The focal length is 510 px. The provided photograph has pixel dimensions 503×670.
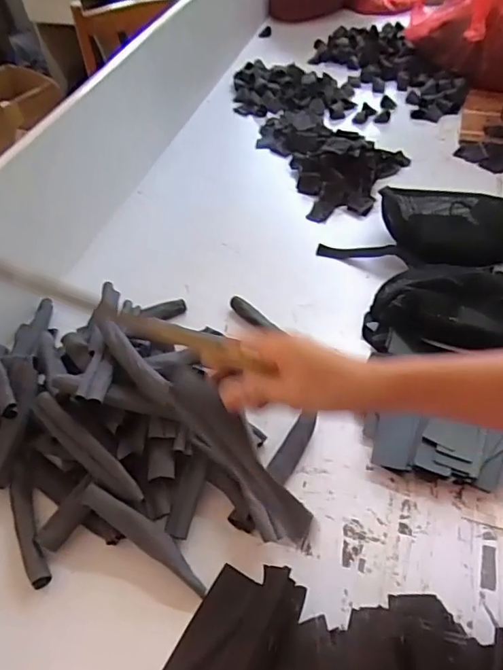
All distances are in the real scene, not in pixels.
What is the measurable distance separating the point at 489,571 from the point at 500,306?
37.6cm

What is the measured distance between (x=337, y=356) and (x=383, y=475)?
0.333m

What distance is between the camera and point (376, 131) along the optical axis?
130.7 cm

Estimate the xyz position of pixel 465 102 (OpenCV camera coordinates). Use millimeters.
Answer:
(555, -600, 1321)

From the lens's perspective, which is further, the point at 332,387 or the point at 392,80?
the point at 392,80

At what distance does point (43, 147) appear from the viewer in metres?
1.112

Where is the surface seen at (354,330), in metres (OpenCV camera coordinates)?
(0.185, -0.008, 0.918)

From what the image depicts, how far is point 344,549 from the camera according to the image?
63.1 cm

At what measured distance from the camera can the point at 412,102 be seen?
1357 millimetres

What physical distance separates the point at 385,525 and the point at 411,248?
0.512 m

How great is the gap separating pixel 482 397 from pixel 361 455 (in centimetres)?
32.9

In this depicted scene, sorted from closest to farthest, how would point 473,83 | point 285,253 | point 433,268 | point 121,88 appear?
point 433,268 → point 285,253 → point 473,83 → point 121,88

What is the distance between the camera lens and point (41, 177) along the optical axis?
1.051 metres

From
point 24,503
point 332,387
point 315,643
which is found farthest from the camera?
point 24,503

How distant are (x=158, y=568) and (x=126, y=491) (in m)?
0.099

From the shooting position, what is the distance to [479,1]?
1.265 meters

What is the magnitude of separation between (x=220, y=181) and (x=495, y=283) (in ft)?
2.034

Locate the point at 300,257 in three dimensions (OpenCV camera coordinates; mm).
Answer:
(99, -155, 1024)

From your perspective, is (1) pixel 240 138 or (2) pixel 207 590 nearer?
(2) pixel 207 590

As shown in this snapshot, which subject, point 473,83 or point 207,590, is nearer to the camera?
point 207,590

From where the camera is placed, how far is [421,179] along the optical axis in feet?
3.890

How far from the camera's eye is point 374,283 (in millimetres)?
940

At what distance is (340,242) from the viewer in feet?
3.332
